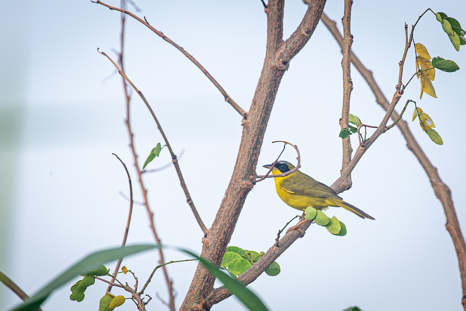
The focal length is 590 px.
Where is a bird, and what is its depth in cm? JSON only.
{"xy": [307, 191], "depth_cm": 60.5}
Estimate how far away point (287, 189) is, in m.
0.62
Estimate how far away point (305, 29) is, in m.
0.34
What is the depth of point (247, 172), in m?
0.34
